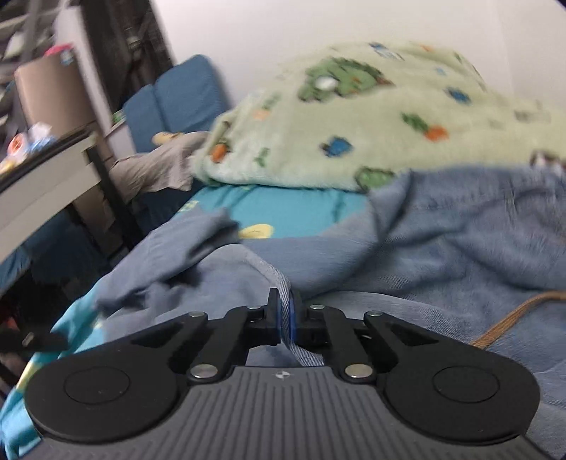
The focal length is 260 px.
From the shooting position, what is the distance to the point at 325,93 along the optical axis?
1.523 feet

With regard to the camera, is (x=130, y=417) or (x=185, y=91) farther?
(x=185, y=91)

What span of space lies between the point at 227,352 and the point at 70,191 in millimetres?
794

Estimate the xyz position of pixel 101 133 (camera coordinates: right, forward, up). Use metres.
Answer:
(-1.339, 1.490, 0.715)

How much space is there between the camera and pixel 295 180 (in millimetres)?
445

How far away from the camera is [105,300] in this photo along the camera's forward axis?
10.09 inches

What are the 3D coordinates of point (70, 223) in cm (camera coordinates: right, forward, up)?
(-109.7, 102.3, 3.9)

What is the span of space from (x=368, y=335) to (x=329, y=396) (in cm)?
3.4

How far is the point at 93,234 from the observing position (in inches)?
44.25

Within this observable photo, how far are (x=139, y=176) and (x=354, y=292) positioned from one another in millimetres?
932

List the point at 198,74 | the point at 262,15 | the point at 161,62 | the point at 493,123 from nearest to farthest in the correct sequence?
the point at 493,123
the point at 262,15
the point at 198,74
the point at 161,62

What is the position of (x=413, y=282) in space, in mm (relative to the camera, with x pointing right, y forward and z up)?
(104, 191, -41)

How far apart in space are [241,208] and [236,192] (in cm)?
8.6

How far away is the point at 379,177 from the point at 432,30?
0.79 meters

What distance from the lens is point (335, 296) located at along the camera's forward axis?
0.576 feet

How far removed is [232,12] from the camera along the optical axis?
0.81 m

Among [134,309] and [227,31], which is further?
[227,31]

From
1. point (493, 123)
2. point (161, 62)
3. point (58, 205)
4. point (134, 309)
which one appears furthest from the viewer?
point (161, 62)

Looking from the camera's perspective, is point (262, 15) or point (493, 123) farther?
point (262, 15)

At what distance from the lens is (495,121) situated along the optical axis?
29.5 centimetres

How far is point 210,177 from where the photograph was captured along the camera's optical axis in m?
0.61

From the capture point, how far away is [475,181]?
234 millimetres

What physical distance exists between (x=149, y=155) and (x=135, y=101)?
54.1 cm
